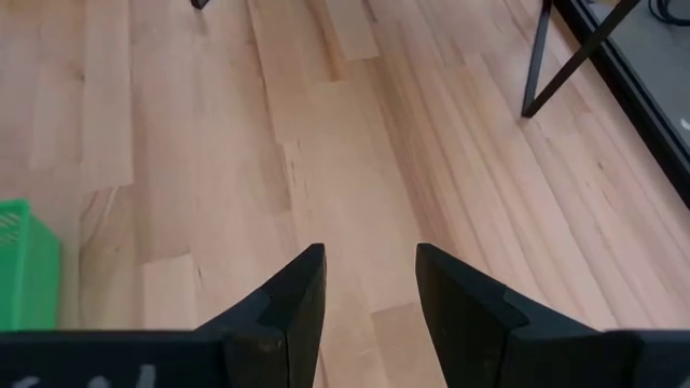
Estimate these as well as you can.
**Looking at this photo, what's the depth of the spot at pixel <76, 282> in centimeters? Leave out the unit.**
28.7

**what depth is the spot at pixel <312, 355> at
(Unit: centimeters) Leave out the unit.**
7.9

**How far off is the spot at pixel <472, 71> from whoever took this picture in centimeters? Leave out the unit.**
40.3

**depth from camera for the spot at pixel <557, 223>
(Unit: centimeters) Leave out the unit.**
33.5

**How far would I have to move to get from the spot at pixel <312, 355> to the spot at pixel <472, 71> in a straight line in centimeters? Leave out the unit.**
40.4

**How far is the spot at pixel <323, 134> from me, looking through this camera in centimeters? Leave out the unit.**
35.7

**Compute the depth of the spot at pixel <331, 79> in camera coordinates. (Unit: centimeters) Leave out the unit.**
38.5

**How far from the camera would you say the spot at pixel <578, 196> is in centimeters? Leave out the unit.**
34.7

